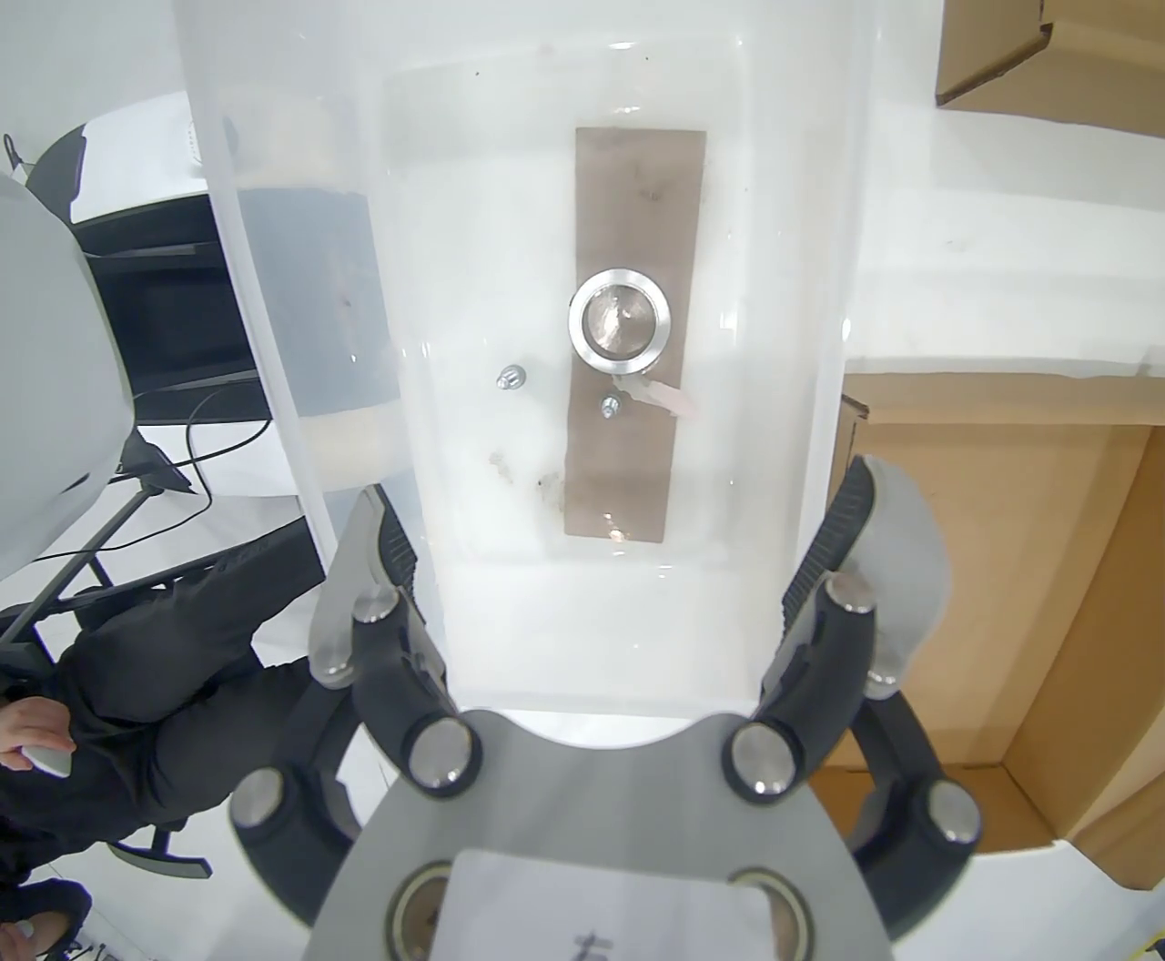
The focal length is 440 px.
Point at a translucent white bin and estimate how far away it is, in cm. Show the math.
Position in the image: (390, 155)
Edges: (258, 358), (842, 358)
Size in the image = 842 − 258 = 584 px
Physical size ≈ 25.6 cm
Distance = focal length × physical size / size in the image = 440 × 25.6 / 584 = 19.3 cm
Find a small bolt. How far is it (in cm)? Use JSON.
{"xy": [511, 379], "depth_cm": 23.4}
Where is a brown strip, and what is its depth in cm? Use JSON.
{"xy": [637, 181], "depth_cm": 20.0}
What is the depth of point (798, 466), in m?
0.247
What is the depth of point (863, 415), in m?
0.174
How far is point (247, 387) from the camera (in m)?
0.651
